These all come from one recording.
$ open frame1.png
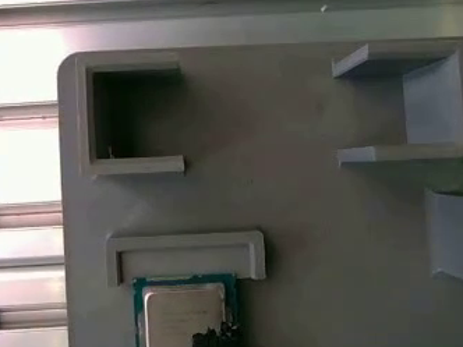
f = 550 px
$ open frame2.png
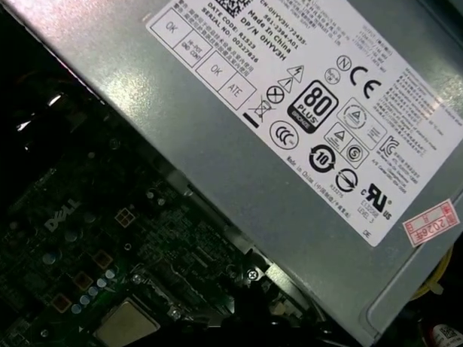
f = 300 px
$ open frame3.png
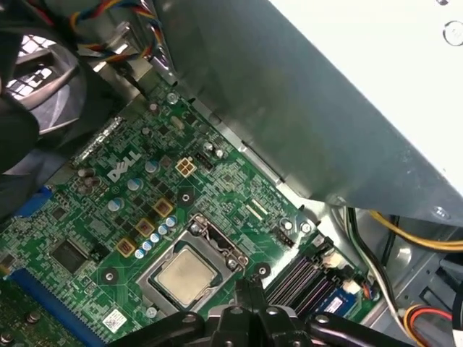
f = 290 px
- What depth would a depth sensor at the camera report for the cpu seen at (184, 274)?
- 19.5 centimeters.
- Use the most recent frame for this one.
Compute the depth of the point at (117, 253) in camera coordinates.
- 19.8 centimeters.
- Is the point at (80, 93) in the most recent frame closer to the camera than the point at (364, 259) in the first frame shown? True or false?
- True.
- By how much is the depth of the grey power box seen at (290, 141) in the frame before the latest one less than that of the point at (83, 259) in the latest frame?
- 12.1 centimeters.
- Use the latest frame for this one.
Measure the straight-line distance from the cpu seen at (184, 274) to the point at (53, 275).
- 9.0 centimeters.
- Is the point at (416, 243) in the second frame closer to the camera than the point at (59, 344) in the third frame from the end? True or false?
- True.
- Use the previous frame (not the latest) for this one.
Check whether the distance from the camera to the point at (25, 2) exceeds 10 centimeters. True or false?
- False.
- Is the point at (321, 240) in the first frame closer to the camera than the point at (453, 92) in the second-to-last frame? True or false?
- False.
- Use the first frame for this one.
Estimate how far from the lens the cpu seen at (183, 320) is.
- 20.1 centimeters.
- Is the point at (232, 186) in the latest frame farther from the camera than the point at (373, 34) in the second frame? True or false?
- True.
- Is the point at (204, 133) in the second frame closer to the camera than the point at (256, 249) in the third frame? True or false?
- True.
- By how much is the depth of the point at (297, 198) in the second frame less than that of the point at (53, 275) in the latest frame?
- 12.1 centimeters.
